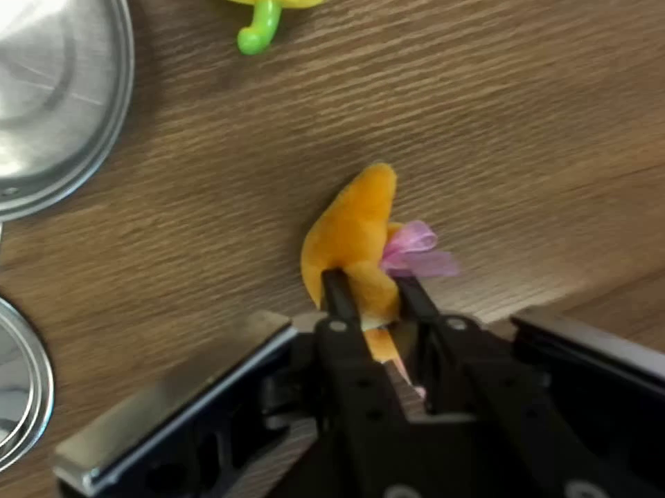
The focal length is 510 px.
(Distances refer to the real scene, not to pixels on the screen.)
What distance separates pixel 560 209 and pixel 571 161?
0.020m

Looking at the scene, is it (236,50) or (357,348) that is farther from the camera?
(236,50)

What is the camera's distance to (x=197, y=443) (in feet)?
0.292

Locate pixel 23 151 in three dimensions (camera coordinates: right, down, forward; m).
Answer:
(-0.104, -0.033, 0.163)

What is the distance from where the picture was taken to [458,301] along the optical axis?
0.227 meters

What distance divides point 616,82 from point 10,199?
0.744 ft

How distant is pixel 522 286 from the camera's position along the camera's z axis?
231 millimetres

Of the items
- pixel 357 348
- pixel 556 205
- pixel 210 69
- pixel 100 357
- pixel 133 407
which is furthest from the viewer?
pixel 556 205

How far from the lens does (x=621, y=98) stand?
0.209 meters

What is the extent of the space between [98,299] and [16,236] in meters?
0.036

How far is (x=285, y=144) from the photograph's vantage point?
18.4cm

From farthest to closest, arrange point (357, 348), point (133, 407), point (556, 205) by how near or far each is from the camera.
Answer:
point (556, 205) > point (357, 348) > point (133, 407)

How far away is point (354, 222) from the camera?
164 millimetres

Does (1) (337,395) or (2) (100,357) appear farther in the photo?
(2) (100,357)

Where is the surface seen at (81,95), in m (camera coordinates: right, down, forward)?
(-0.083, -0.051, 0.161)

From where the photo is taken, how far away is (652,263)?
24.3cm

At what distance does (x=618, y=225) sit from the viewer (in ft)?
0.757

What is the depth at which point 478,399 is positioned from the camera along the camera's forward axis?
9.5cm

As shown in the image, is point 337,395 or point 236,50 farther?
point 236,50

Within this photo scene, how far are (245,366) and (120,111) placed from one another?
10.4 centimetres

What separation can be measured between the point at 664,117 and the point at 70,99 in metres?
0.226

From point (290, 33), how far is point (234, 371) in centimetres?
11.9

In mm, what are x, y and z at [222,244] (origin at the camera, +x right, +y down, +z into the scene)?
(-42, -2, 191)
